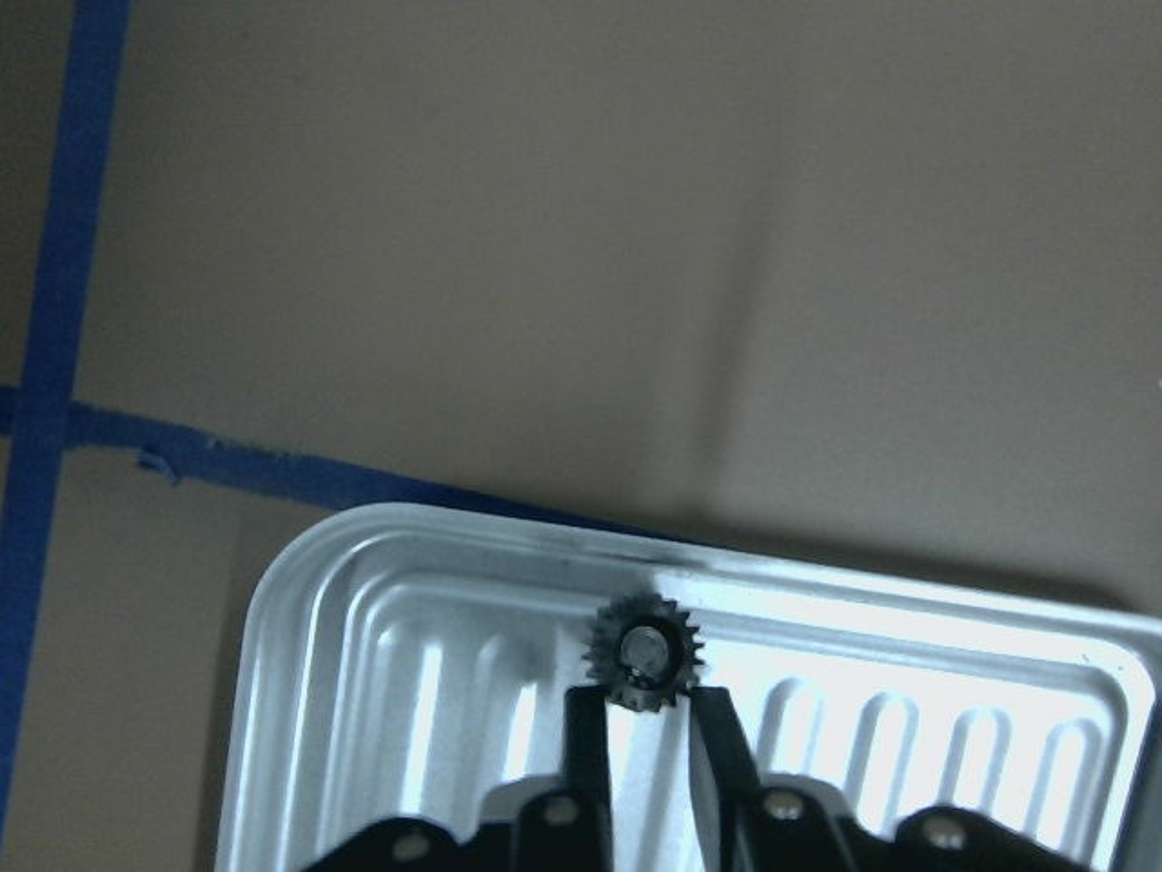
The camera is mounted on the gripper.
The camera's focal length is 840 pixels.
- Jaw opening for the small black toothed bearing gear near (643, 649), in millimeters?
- roughly 20 mm
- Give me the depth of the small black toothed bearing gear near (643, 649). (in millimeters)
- roughly 163 mm
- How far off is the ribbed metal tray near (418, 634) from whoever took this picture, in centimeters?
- roughly 17.1 cm
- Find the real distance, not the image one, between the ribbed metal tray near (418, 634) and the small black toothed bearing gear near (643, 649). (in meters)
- roughly 0.046 m
